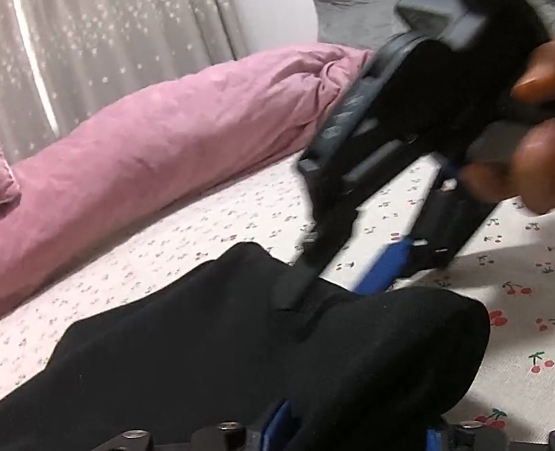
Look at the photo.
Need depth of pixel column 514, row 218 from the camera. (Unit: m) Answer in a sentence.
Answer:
Pixel column 514, row 218 is at a depth of 0.255 m.
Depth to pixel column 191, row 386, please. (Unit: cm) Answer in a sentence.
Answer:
The distance from the camera to pixel column 191, row 386 is 17.4 cm.
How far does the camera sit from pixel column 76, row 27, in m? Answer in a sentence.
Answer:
From where the picture was taken, pixel column 76, row 27 is about 2.033 m away.
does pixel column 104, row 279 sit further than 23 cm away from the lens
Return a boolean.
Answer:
True
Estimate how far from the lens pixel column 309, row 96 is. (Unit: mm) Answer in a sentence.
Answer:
The camera sees pixel column 309, row 96 at a depth of 853 mm.
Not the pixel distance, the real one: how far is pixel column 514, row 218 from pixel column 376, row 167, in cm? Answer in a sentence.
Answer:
Going straight from pixel column 514, row 218 to pixel column 376, row 167 covers 14.9 cm.
